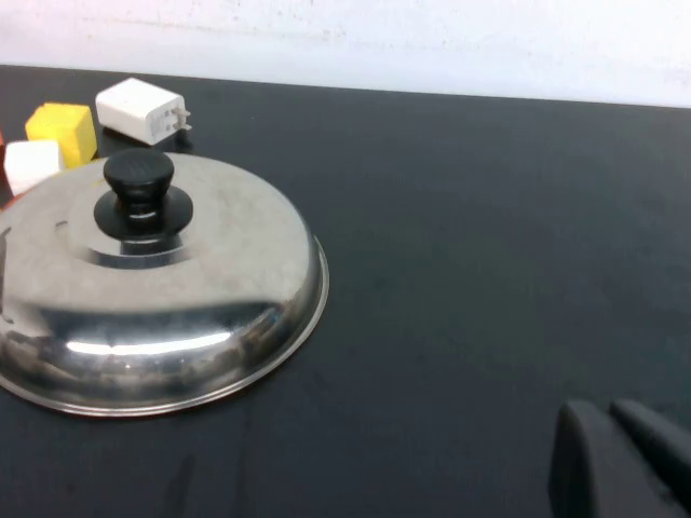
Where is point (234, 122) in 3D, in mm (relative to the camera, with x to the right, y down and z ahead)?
(-94, -131, 571)

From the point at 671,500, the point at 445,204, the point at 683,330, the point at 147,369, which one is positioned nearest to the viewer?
the point at 671,500

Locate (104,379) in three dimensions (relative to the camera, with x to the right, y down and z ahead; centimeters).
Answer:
(-11.9, 5.3, 32.8)

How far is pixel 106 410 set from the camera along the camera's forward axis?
325 millimetres

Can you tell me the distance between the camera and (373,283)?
1.376ft

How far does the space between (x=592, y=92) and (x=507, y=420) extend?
443 millimetres

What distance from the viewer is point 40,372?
331mm

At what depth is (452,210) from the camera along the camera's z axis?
493mm

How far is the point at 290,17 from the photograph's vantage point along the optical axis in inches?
24.20

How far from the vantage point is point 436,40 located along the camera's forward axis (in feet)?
2.067

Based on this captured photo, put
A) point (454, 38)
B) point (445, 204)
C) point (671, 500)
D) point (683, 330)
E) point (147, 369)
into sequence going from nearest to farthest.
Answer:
point (671, 500) → point (147, 369) → point (683, 330) → point (445, 204) → point (454, 38)

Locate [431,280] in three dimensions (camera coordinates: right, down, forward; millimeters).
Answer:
(57, 5, 428)

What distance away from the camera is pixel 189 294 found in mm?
350

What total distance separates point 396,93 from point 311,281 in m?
0.318

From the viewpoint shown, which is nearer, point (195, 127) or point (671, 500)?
point (671, 500)

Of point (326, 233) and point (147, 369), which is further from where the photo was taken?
point (326, 233)

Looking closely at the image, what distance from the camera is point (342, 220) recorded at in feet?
1.543

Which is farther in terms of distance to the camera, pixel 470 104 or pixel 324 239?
pixel 470 104

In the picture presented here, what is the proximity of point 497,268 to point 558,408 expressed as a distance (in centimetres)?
11.8

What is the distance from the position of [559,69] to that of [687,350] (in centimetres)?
35.2

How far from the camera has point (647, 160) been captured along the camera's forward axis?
0.584 metres

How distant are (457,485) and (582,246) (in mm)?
231

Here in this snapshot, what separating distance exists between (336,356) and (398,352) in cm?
3.7
